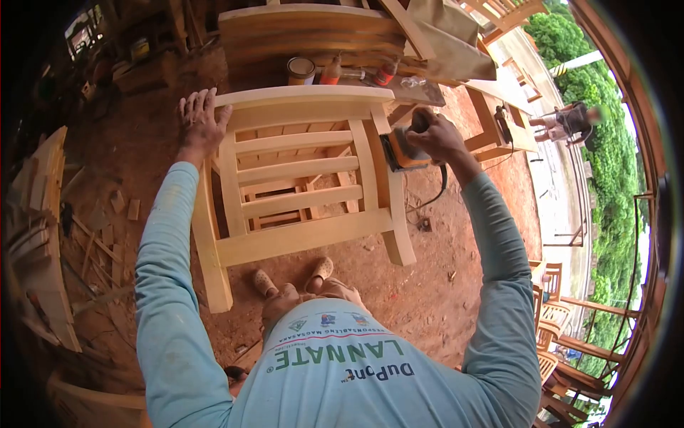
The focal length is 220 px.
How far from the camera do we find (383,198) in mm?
534

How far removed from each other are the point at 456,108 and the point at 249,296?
2.673 metres

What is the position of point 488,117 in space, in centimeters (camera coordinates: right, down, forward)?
(101.2, -72.8, 108.6)

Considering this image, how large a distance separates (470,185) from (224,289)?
502 mm

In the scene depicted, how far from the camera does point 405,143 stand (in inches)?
17.23

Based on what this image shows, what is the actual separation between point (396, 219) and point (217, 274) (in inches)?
16.78

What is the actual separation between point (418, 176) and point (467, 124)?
3.838 ft

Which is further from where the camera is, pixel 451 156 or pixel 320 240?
pixel 320 240

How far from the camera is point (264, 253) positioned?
443 mm

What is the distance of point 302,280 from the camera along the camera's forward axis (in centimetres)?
146.3

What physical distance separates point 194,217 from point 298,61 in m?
0.588

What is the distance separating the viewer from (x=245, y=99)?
0.381 metres

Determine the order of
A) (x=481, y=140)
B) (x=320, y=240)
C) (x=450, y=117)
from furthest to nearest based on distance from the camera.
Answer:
(x=450, y=117) → (x=481, y=140) → (x=320, y=240)

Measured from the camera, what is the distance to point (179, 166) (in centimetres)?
29.5

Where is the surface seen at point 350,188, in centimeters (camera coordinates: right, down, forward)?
(2.9, -8.2, 48.1)

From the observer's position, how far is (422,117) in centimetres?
38.6

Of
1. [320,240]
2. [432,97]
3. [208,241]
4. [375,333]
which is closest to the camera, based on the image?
[375,333]

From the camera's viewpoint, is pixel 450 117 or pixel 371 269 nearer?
pixel 371 269

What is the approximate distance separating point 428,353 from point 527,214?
230.2 cm

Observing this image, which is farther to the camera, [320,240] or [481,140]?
[481,140]

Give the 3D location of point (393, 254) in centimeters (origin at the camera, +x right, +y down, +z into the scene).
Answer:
(13.9, 7.1, 53.2)

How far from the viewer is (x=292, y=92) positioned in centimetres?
42.1

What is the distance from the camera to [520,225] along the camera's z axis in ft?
6.811
